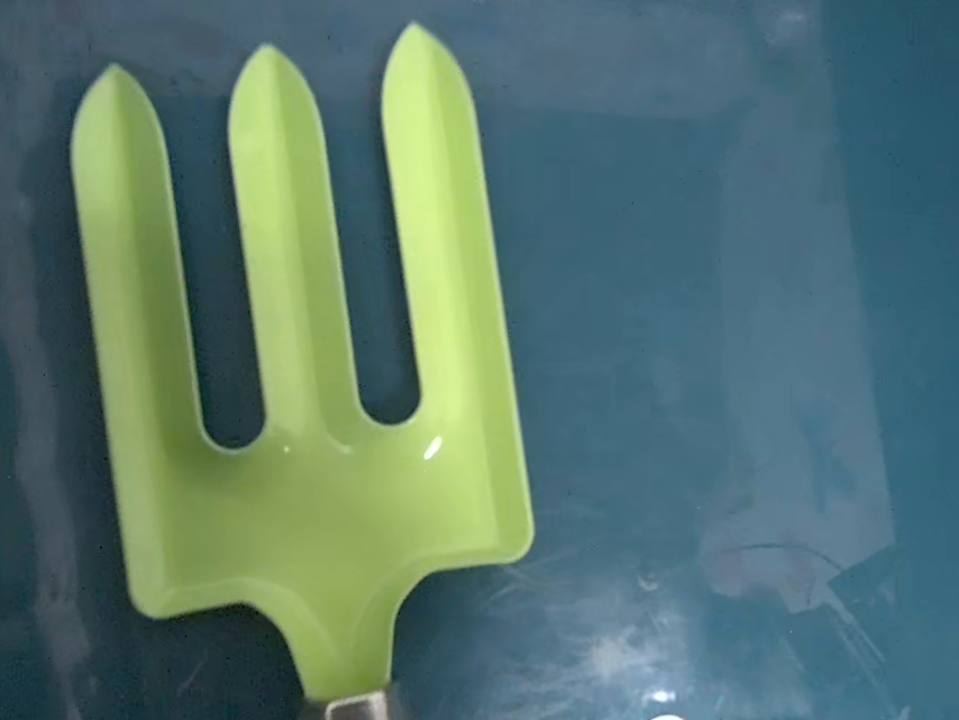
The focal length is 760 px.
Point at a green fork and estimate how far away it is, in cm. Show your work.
Pixel: (306, 528)
Edge pixels: (130, 594), (532, 538)
Apparent span = √((532 - 130)² + (594 - 538)²) = 406 px
Actual span ≈ 6.9 cm
Distance = focal length × actual span / apparent span = 760 × 6.9 / 406 = 12.9 cm
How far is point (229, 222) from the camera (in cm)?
13.3
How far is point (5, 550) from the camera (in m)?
0.122
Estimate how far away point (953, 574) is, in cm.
15.1
